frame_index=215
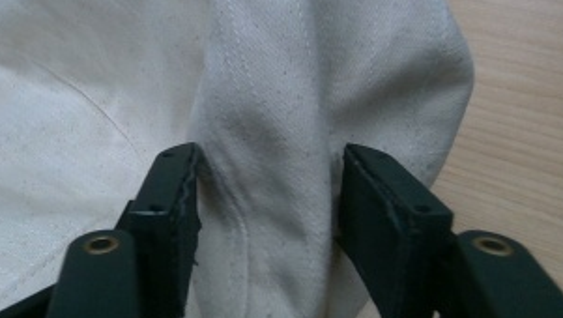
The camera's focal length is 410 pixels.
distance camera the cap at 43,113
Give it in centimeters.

15.4 cm

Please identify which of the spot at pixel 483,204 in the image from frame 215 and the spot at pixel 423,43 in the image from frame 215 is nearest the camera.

the spot at pixel 423,43 in the image from frame 215

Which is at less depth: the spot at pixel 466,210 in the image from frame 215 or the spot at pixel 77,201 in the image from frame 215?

the spot at pixel 77,201 in the image from frame 215

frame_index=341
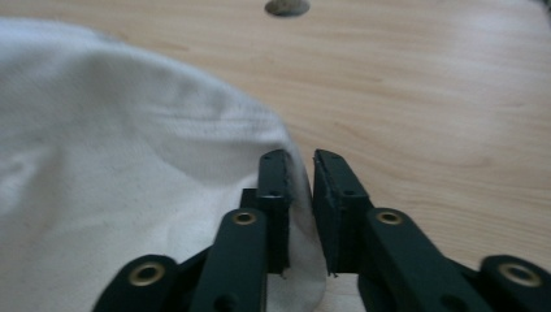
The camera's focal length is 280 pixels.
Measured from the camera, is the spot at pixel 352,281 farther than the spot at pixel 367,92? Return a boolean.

false

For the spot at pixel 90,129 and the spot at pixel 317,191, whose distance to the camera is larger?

the spot at pixel 90,129

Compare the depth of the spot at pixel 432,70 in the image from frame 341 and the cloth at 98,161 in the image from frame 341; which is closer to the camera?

the cloth at 98,161 in the image from frame 341

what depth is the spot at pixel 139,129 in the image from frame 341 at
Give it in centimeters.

15.7 cm

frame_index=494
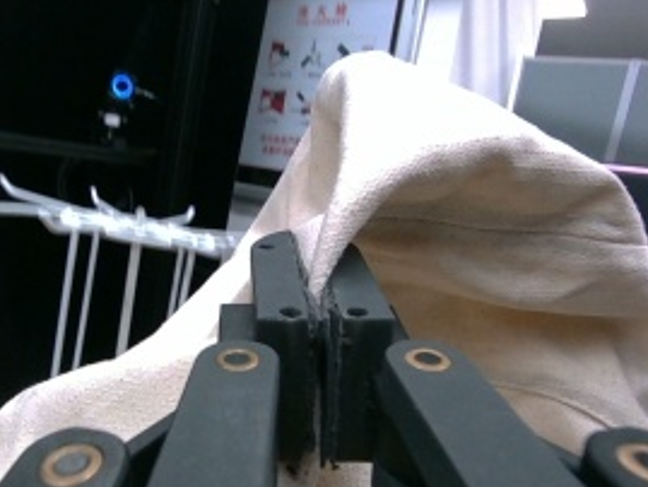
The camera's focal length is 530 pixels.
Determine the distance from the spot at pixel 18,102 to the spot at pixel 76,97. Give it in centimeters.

18.4 cm

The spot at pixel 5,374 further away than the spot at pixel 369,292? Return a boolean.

true

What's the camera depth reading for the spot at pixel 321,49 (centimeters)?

177.3 cm

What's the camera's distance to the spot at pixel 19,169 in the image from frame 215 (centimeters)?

13.8 cm

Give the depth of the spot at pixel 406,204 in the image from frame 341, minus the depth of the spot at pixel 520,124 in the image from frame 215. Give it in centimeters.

-4.3 cm

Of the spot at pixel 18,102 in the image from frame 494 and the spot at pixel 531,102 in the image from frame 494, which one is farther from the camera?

the spot at pixel 531,102 in the image from frame 494

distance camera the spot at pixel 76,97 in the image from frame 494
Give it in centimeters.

146.0 cm

